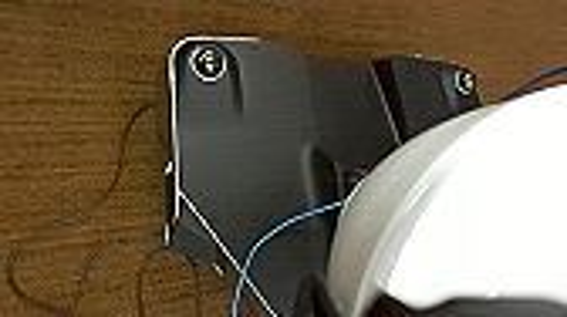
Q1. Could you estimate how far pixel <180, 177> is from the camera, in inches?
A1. about 16.4 inches

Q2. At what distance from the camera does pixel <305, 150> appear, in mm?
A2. about 484 millimeters

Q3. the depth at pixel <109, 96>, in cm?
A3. about 57.9 centimeters

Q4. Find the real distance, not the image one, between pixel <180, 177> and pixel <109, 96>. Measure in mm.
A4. about 286 millimeters

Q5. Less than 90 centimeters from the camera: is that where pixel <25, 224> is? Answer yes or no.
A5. yes

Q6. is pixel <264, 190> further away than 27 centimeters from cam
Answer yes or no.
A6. yes

